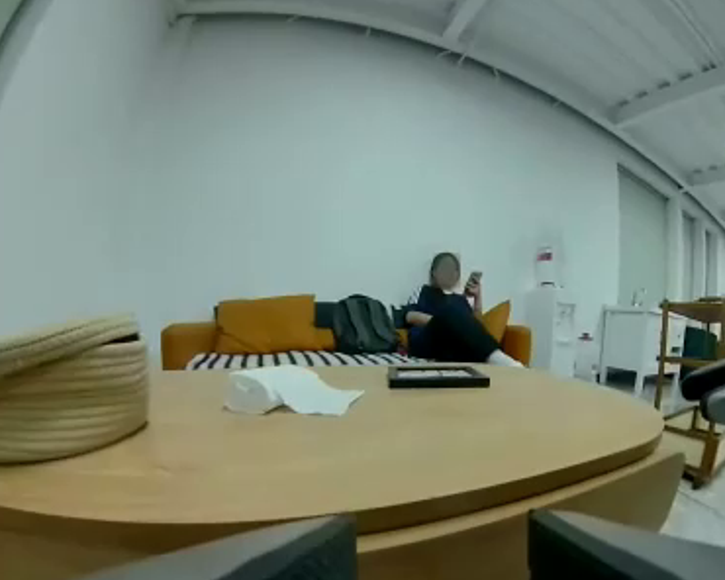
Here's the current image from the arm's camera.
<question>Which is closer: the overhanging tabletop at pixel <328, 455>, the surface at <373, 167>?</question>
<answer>The overhanging tabletop at pixel <328, 455>.</answer>
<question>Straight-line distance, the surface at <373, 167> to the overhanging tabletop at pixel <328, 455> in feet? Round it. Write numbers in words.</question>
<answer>Seven feet.</answer>
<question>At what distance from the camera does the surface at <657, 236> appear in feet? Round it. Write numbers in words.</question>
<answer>Nine feet.</answer>
